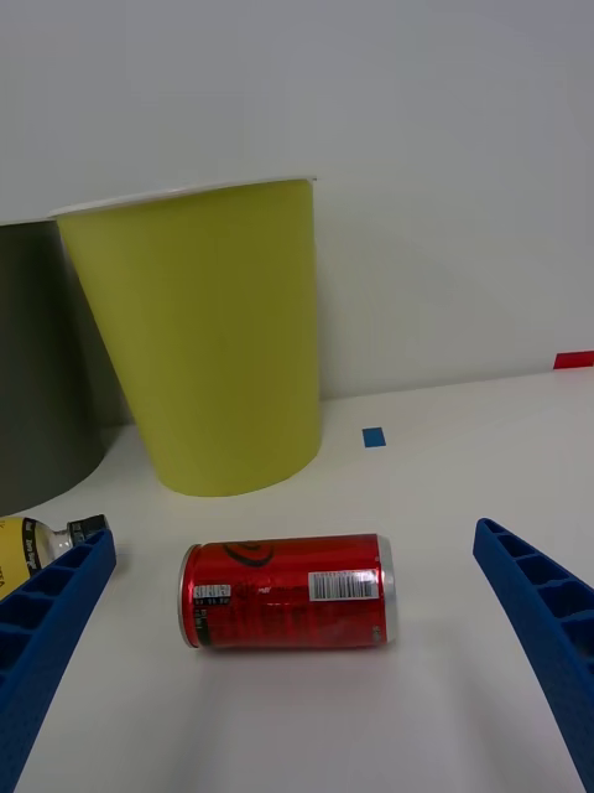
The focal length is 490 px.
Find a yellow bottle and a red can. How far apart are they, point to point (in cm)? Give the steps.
Yellow bottle: at (30, 542), depth ≈ 27.9 cm
Red can: at (288, 591), depth ≈ 23.0 cm
Offset in the image plane ≈ 15.1 cm
Depth offset = 27.9 - 23.0 = 4.9 cm
Distance = √(offset in the image plane² + depth offset²) = √(15.1² + 4.9²) = 15.9 cm
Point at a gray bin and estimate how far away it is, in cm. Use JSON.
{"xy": [37, 373], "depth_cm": 39.8}
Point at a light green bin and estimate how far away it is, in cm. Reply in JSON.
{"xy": [217, 336], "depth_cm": 33.7}
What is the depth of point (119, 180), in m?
0.462
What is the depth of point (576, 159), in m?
0.459
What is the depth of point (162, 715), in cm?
22.7
